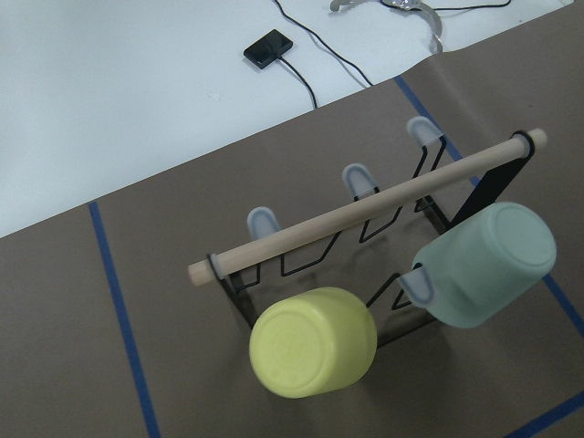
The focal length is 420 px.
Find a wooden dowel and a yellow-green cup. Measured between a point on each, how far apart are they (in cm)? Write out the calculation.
Wooden dowel: pixel (366, 205), depth ≈ 27.3 cm
Yellow-green cup: pixel (313, 342), depth ≈ 25.4 cm
Offset across the image ≈ 9.0 cm
Depth offset = 27.3 - 25.4 = 1.9 cm
Straight-line distance = sqrt(offset across the image^2 + depth offset^2) = sqrt(9.0^2 + 1.9^2) = 9.2 cm
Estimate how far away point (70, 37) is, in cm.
74.9
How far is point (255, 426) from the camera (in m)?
0.386
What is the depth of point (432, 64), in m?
0.545
